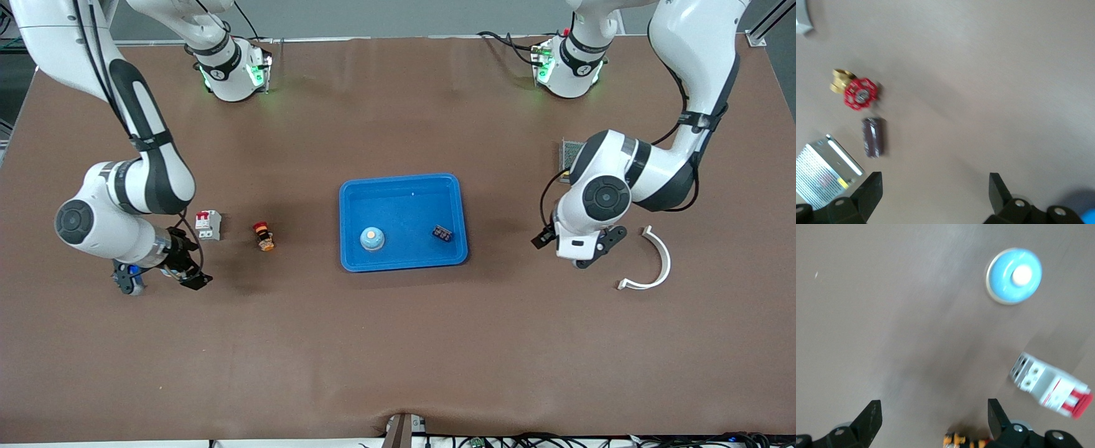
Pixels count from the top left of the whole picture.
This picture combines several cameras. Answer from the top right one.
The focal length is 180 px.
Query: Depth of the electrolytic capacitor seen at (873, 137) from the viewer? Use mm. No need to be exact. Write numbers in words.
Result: Two hundred ninety-one millimetres
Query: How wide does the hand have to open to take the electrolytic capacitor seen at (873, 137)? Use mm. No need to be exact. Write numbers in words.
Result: Thirty-two millimetres
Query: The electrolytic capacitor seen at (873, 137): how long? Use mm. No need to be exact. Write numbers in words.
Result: Sixty-seven millimetres
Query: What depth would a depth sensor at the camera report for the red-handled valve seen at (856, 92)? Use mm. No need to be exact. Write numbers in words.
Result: Two hundred fifty-four millimetres
